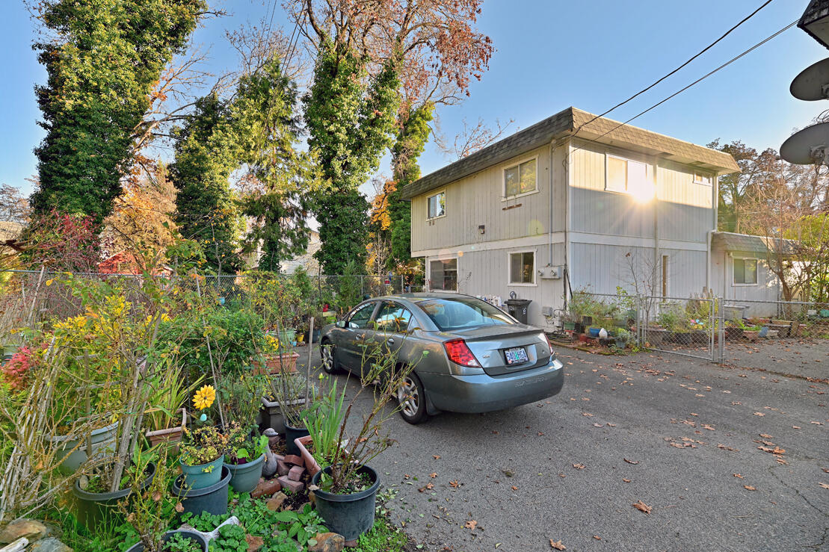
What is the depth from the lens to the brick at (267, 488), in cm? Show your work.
Opposite edges: (250, 492), (280, 486)
Actual size across the view ≈ 23.1 cm
Apparent size = sqrt((280 - 250)^2 + (492 - 486)^2) = 31 px
Focal length ≈ 350 px
Depth = focal length * actual size / apparent size = 350 * 23.1 / 31 = 260.8 cm
